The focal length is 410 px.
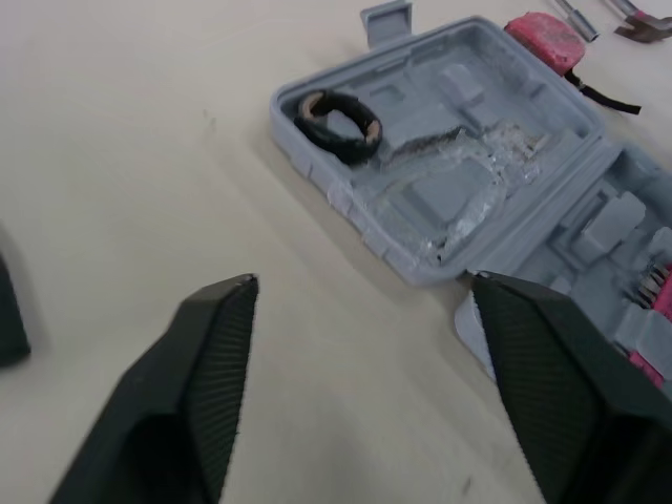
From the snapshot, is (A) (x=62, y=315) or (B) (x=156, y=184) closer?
(A) (x=62, y=315)

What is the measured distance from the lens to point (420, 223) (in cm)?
20.0

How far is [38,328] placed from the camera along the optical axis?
14.0 cm

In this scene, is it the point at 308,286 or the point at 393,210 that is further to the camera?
the point at 393,210

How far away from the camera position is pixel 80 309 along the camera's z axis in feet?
0.48

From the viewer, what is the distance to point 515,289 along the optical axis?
86 mm

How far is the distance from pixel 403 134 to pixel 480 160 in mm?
51

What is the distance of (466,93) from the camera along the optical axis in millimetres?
244

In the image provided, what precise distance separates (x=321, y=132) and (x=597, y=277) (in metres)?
0.16

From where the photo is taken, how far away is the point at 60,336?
0.460 feet

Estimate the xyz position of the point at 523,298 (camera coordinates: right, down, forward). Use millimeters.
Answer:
(37, 9, 80)

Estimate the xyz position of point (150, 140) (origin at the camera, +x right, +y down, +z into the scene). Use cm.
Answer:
(-8.5, -5.2, 18.8)

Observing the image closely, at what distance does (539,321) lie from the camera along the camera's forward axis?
7.2 centimetres

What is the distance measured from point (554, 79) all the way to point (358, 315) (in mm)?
222

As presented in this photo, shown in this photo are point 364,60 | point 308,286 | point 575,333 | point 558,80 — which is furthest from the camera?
point 558,80

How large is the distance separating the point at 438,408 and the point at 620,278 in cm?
13.2

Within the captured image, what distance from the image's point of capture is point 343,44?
0.875 feet

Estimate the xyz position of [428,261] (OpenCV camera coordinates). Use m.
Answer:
(0.043, 0.004, 0.191)

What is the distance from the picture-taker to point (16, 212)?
15.6 centimetres

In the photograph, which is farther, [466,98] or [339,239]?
[466,98]

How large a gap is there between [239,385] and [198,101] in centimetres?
16.9

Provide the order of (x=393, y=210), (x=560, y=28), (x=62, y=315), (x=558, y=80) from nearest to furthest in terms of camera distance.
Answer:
(x=62, y=315), (x=393, y=210), (x=558, y=80), (x=560, y=28)

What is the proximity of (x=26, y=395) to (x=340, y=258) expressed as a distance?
0.12m
